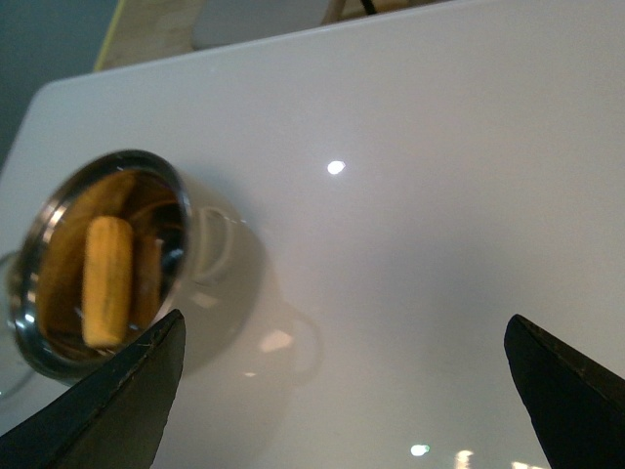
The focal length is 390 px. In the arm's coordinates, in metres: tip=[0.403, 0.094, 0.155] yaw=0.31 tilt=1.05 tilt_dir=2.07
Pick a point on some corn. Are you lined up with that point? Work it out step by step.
Corn: pixel (105, 278)
Spot straight below the gripper: (423, 415)
Offset right in the image ≈ -0.317 m
Offset up in the image ≈ 0.135 m
Image right, in the arm's axes = (cos(yaw), sin(yaw)) = (cos(0.31), sin(0.31)) = (0.952, 0.305)
Image up, in the arm's axes = (-sin(yaw), cos(yaw)) = (-0.305, 0.952)
Move = offset right × image right + offset up × image up = -0.317 × (0.952, 0.305) + 0.135 × (-0.305, 0.952) = (-0.343, 0.032) m
New position = tip + move = (0.403, 0.094) + (-0.343, 0.032) = (0.060, 0.126) m
Length of the move = √((-0.343)² + 0.032²) = 0.344 m
Lined up (within 0.02 m)? 0.344 ≥ 0.02, so no
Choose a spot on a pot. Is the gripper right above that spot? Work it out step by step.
Pot: pixel (210, 245)
Spot straight below the gripper: (423, 415)
Offset right in the image ≈ -0.167 m
Offset up in the image ≈ 0.138 m
Image right, in the arm's axes = (cos(yaw), sin(yaw)) = (cos(0.31), sin(0.31)) = (0.952, 0.305)
Image up, in the arm's axes = (-sin(yaw), cos(yaw)) = (-0.305, 0.952)
Move = offset right × image right + offset up × image up = -0.167 × (0.952, 0.305) + 0.138 × (-0.305, 0.952) = (-0.201, 0.080) m
New position = tip + move = (0.403, 0.094) + (-0.201, 0.080) = (0.202, 0.174) m
Length of the move = √((-0.201)² + 0.080²) = 0.216 m
Lined up (within 0.02 m)? 0.216 ≥ 0.02, so no
